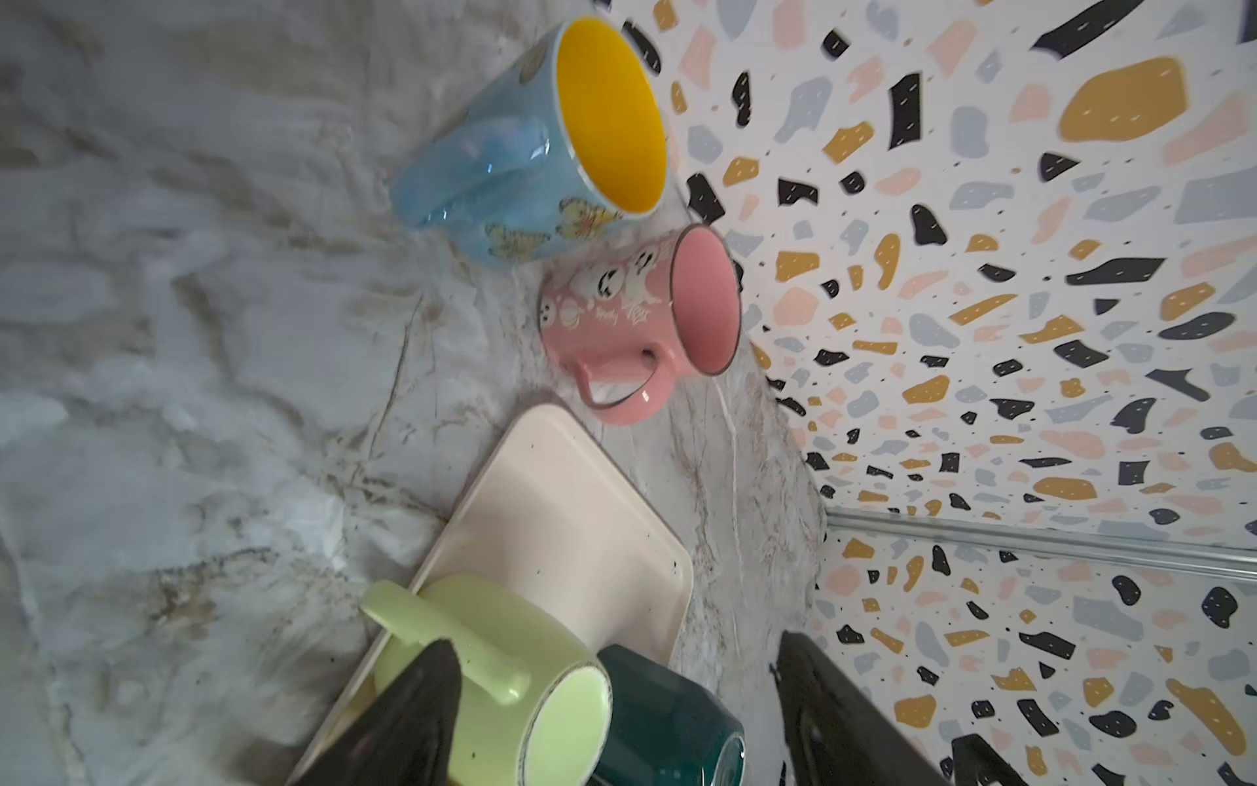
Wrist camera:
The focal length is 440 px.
The tray at (556, 530) is the target; the vertical direction the pink mug at (643, 315) needs to travel in the image is down.
Toward the tray at (556, 530), the dark teal mug at (674, 738) must move in the image in this vertical direction: up.
From the dark teal mug at (674, 738), the spot where the blue mug at (547, 168) is lies, in the camera's frame, 7cm left, 30cm up and 9cm back.
the location of the dark teal mug at (674, 738) relative to the pink handle at (643, 402), in camera left/right, up/down, forward/back: 2cm right, 20cm down and 4cm forward
Against the blue mug at (547, 168), in depth from the camera, the tray at (556, 530) is farther.
